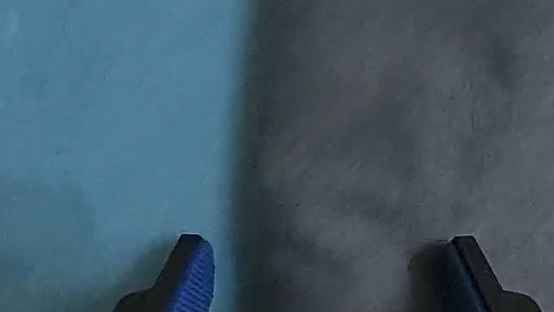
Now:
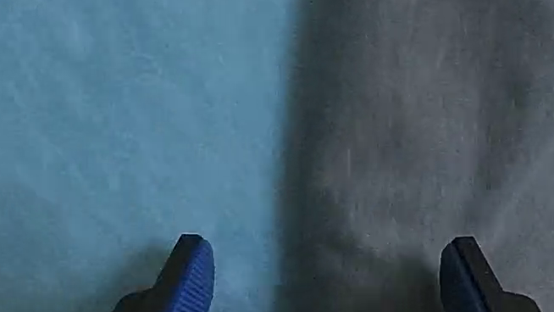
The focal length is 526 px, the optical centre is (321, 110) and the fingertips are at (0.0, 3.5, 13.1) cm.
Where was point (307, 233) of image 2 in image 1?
[267, 233]
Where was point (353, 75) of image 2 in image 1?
[312, 55]
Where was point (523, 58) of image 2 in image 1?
[506, 33]
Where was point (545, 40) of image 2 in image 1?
[530, 12]
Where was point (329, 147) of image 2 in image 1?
[285, 140]
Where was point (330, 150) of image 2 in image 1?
[286, 143]
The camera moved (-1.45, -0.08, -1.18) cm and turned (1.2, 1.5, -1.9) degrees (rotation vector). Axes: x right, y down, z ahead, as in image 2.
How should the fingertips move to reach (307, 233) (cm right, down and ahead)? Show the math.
Match in image 1: (267, 233)
Lens distortion: small
Without the rotation = (267, 233) rotated by (-1.2, -1.5, 1.9) degrees = (248, 243)
Parallax in x = 248 - 307 = -59 px
Pixels from centre = 248 - 321 = -73 px
Depth = (focal length × move right - pixels from centre × move ahead) / parallax = (526 × (-1.45) - (-73) × (-1.18)) / (-59) = (-762.7 - 86.14) / (-59) = -848.84 / (-59) = 14.4 cm
Right of the camera = (x - centre x) × depth / focal length = (307 - 321) × 14.4 / 526 = -0.4 cm
Down from the camera = (y - centre y) × depth / focal length = (233 - 110) × 14.4 / 526 = 3.4 cm
Offset = (right, down, depth) - fingertips = (-0.4, 3.4, 14.4) - (0.0, 3.5, 13.1) = (-0.4, -0.1, 1.3) cm
Would the fingertips close on that exact spot? maybe
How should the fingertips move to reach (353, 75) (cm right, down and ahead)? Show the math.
Match in image 1: (312, 55)
Lens distortion: small
Without the rotation = (312, 55) rotated by (-1.2, -1.5, 1.9) degrees = (300, 66)
Parallax in x = 300 - 353 = -53 px
Pixels from centre = 300 - 321 = -21 px
Depth = (focal length × move right - pixels from centre × move ahead) / parallax = (526 × (-1.45) - (-21) × (-1.18)) / (-53) = (-762.7 - 24.78) / (-53) = -787.48 / (-53) = 14.9 cm
Right of the camera = (x - centre x) × depth / focal length = (353 - 321) × 14.9 / 526 = 0.9 cm
Down from the camera = (y - centre y) × depth / focal length = (75 - 110) × 14.9 / 526 = -1.0 cm
Offset = (right, down, depth) - fingertips = (0.9, -1.0, 14.9) - (0.0, 3.5, 13.1) = (0.9, -4.5, 1.8) cm
Would the fingertips close on that exact spot? no
